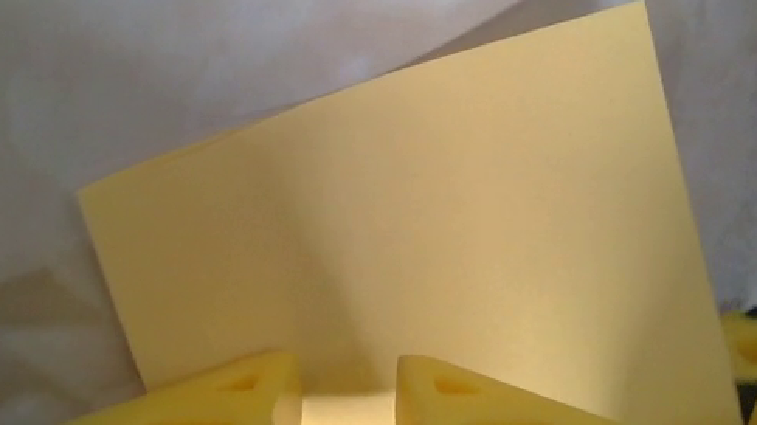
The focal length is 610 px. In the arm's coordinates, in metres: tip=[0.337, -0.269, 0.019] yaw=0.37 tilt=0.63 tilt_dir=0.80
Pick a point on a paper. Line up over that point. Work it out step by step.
Paper: at (478, 208)
Spot straight below the gripper: (347, 383)
Offset right in the image ≈ 0.025 m
Offset up in the image ≈ 0.025 m
Image right, in the arm's axes = (cos(yaw), sin(yaw)) = (cos(0.37), sin(0.37)) = (0.932, 0.362)
Image up, in the arm's axes = (-sin(yaw), cos(yaw)) = (-0.362, 0.932)
Move = offset right × image right + offset up × image up = 0.025 × (0.932, 0.362) + 0.025 × (-0.362, 0.932) = (0.014, 0.032) m
Goal = tip + move = (0.337, -0.269) + (0.014, 0.032) = (0.351, -0.237) m
Length of the move = √(0.014² + 0.032²) = 0.035 m
Lined up to begin with (within 0.02 m)? 0.035 ≥ 0.02, so no
